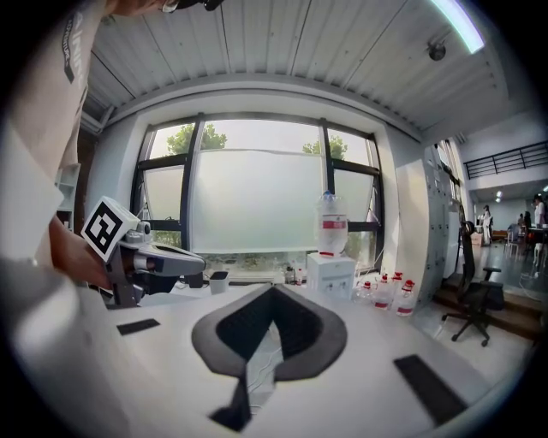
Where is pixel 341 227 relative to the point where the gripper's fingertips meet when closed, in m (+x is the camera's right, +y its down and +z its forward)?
(0.477, -0.003, 0.756)

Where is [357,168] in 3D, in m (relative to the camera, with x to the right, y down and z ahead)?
(1.142, -0.713, 1.554)

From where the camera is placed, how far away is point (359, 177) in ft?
5.393

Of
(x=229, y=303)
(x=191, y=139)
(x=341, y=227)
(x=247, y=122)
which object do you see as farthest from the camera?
(x=247, y=122)

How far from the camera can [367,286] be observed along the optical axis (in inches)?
42.21

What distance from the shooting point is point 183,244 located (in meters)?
1.282

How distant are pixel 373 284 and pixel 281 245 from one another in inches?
44.06

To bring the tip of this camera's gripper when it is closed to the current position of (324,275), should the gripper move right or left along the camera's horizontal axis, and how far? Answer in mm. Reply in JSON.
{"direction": "right", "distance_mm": 346}

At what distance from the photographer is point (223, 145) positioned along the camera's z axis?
145.4cm

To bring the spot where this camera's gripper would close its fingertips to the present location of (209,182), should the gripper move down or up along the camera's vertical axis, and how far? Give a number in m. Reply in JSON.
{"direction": "up", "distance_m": 0.505}

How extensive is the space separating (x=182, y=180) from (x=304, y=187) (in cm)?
146.2

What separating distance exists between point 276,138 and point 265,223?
1.121 meters

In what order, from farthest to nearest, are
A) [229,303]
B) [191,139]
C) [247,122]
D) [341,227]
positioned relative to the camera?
[247,122]
[191,139]
[341,227]
[229,303]

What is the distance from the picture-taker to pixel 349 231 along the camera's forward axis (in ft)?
5.098

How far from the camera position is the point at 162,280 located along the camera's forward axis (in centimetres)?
15.9

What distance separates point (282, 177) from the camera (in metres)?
1.508

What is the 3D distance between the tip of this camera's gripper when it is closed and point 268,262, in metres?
1.508

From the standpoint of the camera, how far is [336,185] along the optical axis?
5.228ft

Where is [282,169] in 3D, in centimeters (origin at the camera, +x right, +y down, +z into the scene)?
(9.5, -61.3, 150.9)

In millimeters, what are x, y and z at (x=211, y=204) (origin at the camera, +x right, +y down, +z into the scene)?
(-745, -190, 1429)

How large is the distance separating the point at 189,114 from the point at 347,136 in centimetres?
235.8

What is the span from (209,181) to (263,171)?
0.664m

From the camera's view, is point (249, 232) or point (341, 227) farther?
point (249, 232)

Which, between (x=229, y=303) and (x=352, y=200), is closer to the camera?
(x=229, y=303)

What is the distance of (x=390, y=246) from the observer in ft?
4.588

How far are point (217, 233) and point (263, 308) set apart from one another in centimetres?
149.7

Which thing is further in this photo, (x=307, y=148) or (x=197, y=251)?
(x=307, y=148)
